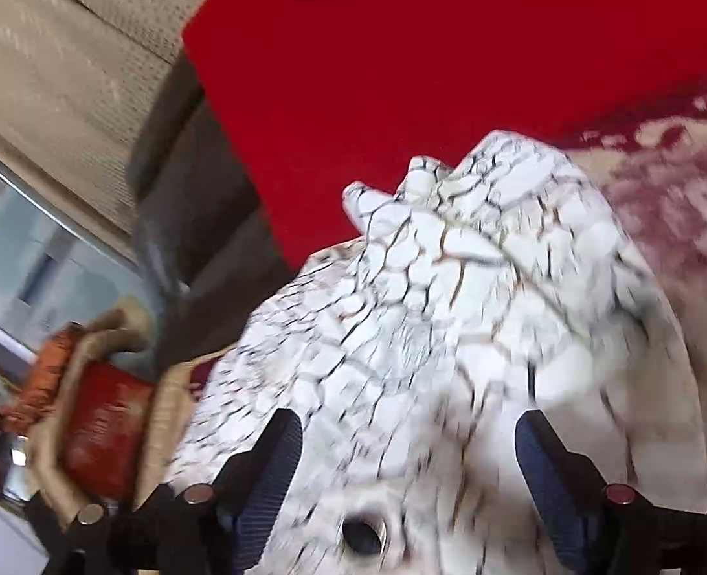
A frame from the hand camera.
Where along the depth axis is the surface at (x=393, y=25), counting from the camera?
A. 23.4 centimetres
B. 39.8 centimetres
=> B
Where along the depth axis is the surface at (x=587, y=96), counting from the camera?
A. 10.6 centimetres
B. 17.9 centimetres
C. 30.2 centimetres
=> C
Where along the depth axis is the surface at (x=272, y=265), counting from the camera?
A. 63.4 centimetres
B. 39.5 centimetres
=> A
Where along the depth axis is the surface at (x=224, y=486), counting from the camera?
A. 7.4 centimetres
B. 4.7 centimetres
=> A
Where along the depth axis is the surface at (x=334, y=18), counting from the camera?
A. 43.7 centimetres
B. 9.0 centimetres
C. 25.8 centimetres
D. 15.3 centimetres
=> A
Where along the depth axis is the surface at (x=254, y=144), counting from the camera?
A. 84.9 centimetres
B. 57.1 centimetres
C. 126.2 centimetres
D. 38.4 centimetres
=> B
